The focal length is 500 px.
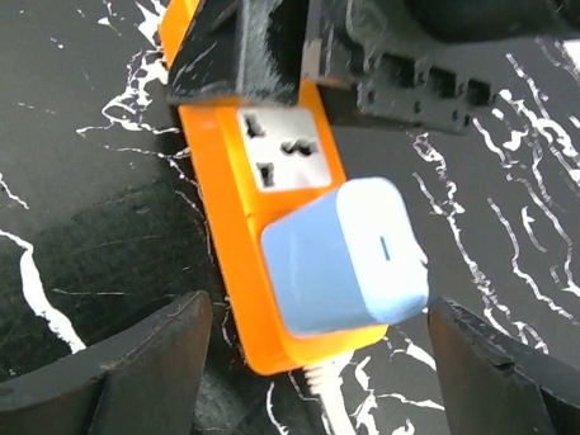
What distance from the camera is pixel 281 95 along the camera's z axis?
0.451 feet

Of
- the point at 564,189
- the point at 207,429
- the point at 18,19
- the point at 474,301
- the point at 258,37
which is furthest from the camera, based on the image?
the point at 564,189

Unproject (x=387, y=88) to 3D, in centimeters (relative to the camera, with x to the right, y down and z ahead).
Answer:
(2.7, -3.5, 13.6)

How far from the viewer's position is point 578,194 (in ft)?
0.963

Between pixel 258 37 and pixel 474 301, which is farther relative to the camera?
pixel 474 301

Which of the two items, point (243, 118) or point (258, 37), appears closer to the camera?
point (258, 37)

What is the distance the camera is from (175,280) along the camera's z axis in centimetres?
19.7

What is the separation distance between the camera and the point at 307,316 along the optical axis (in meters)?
0.153

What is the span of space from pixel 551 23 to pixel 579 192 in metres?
0.227

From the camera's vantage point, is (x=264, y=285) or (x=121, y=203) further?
(x=121, y=203)

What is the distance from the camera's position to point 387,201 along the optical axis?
14.5 centimetres

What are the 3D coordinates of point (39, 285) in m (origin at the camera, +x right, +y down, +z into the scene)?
(-0.089, 0.025, 0.181)

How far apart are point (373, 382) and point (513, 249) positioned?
11.4cm

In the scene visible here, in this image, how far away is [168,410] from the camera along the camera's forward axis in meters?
0.109

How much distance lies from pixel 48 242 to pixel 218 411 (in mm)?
89

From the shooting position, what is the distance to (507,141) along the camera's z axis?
0.936 ft

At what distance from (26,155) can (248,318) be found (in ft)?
0.343

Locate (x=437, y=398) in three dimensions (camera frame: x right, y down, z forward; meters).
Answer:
(0.068, 0.084, 0.219)

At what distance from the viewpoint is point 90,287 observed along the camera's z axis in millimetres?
186

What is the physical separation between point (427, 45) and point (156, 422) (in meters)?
0.115

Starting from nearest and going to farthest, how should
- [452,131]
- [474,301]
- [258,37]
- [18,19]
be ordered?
1. [258,37]
2. [452,131]
3. [18,19]
4. [474,301]

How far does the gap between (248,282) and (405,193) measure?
0.364 ft

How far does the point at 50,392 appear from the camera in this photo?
75 millimetres
